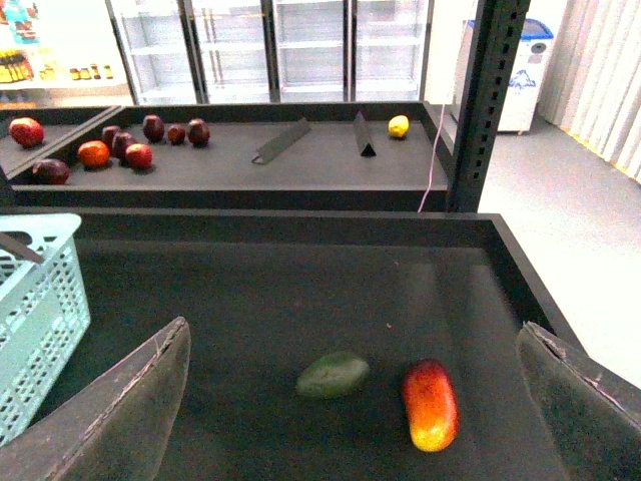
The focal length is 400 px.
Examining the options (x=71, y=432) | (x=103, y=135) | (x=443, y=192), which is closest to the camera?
(x=71, y=432)

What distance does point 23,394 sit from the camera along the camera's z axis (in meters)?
0.485

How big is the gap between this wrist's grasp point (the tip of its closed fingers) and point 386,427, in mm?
447

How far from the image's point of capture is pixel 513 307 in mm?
665

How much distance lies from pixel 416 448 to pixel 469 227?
464 millimetres

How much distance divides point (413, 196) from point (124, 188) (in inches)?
26.50

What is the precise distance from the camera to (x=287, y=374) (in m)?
0.563

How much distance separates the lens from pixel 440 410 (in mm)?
458

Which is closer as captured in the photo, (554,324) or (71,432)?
(71,432)

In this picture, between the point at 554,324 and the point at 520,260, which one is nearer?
the point at 554,324

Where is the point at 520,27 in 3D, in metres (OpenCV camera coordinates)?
(0.307, -0.334, 0.607)

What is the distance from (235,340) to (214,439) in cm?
16.0

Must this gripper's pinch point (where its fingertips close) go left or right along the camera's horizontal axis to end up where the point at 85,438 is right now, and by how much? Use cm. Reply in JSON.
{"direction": "left", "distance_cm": 4.5}

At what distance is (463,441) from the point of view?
0.475 m

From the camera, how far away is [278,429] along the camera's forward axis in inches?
19.45

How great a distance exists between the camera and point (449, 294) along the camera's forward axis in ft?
2.309

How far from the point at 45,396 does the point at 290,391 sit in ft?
1.081

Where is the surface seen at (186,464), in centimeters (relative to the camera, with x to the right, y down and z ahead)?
(-15.6, 25.7, 46.3)

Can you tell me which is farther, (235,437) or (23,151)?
(23,151)

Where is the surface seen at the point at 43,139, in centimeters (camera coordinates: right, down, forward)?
(-101.4, -38.6, 144.6)

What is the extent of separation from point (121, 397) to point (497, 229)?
2.580 ft

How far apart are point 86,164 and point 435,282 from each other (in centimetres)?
109.8

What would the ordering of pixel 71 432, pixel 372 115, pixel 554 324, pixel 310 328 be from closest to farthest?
pixel 71 432 < pixel 554 324 < pixel 310 328 < pixel 372 115

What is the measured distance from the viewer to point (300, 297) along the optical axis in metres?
0.703

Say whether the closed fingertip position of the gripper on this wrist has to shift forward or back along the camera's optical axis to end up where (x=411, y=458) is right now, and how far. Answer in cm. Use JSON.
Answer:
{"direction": "forward", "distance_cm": 35.9}

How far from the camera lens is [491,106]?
0.682 metres

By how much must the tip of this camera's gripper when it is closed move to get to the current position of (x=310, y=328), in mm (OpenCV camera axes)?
(-23, 110, 538)
